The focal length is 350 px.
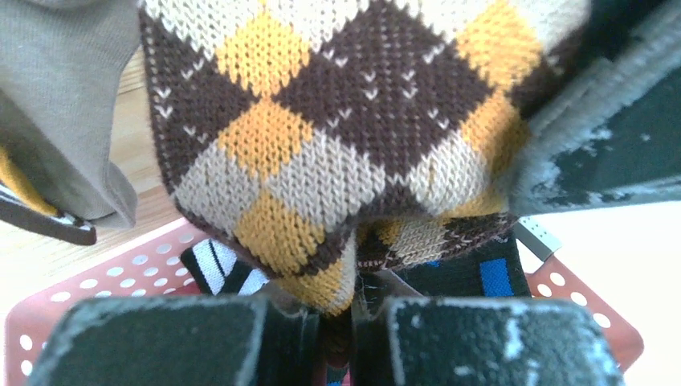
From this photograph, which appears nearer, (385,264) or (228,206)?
(228,206)

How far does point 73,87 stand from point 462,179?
0.479 ft

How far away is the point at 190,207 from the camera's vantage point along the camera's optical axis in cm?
6.2

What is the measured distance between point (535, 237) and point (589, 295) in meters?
0.043

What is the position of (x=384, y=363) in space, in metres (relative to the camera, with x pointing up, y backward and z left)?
(-0.018, -0.037, -0.005)

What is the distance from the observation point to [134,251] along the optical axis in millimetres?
209

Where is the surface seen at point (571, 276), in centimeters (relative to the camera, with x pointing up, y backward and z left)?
(-4.9, -20.5, -13.8)

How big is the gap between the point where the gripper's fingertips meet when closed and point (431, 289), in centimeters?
10.2

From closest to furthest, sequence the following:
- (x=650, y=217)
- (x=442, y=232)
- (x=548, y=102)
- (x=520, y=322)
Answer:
(x=520, y=322)
(x=548, y=102)
(x=442, y=232)
(x=650, y=217)

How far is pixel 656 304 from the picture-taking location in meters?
0.271

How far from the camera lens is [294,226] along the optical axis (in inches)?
2.37

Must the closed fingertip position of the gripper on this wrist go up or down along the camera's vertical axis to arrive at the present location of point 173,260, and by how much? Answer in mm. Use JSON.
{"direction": "down", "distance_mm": 27}

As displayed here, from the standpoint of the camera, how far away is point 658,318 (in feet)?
0.867

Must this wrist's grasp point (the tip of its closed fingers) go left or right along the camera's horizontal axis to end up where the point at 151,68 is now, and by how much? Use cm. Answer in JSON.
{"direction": "left", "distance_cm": 3.0}

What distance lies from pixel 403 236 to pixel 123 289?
0.219 metres

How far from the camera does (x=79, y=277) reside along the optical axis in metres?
0.199

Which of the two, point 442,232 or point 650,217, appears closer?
point 442,232

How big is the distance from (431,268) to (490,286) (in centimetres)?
3.8

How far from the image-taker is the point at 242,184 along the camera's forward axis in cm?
6.0

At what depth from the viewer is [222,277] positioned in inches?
8.54

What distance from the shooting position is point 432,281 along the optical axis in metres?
0.222

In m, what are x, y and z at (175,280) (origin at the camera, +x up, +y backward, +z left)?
(-0.061, -0.243, 0.118)

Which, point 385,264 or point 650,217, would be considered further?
point 650,217

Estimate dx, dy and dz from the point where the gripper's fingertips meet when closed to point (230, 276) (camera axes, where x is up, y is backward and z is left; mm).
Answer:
(-32, -62, 67)

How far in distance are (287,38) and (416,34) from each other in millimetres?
22

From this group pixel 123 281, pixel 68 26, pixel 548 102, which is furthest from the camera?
pixel 123 281

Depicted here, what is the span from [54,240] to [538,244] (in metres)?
0.337
